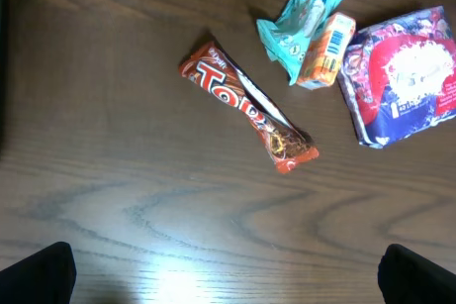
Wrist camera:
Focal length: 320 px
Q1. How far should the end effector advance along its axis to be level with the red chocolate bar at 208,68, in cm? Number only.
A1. 26

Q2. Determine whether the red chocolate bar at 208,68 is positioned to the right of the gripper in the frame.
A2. no

